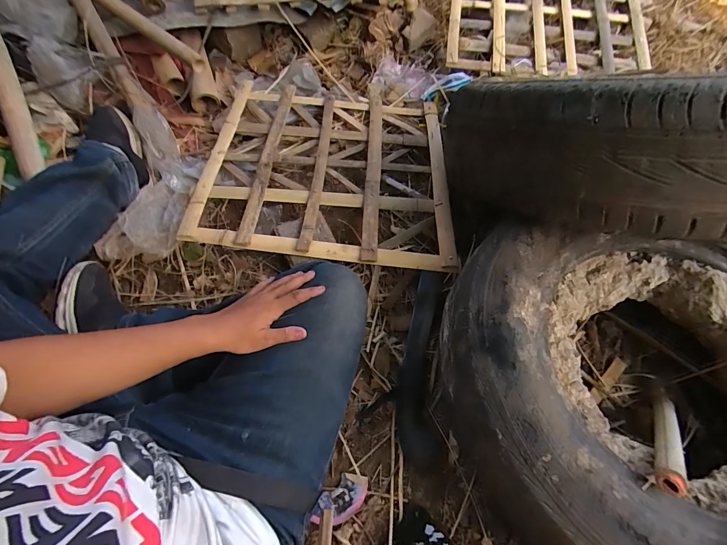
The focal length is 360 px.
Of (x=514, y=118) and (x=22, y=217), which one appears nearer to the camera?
(x=514, y=118)

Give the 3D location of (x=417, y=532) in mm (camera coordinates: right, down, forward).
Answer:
(76, 370, 524)

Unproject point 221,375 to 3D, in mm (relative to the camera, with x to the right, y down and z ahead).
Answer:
(-190, 137, 475)

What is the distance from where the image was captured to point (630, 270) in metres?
0.572

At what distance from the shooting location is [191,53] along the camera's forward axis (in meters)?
0.822

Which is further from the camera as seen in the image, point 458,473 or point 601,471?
point 458,473

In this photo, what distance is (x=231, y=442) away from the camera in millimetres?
427

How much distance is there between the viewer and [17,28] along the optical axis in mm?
875

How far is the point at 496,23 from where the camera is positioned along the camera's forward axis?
103.8cm

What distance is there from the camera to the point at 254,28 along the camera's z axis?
39.28 inches

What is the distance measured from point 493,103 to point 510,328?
0.328 metres

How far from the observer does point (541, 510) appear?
1.236 feet

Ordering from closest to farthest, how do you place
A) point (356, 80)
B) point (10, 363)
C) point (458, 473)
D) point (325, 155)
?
point (10, 363)
point (458, 473)
point (325, 155)
point (356, 80)

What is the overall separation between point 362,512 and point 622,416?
17.05 inches

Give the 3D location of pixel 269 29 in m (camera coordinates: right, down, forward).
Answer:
(-0.303, -0.783, 1.130)

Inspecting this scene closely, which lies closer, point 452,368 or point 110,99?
point 452,368

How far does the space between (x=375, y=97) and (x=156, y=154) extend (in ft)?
1.912

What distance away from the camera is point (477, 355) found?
440 mm

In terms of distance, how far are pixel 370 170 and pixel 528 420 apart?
0.566m

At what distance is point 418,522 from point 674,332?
51.4 cm

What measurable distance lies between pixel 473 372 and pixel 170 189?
0.696 m

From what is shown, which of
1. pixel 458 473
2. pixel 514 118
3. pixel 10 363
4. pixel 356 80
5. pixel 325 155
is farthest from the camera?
pixel 356 80

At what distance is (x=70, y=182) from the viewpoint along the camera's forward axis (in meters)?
0.661
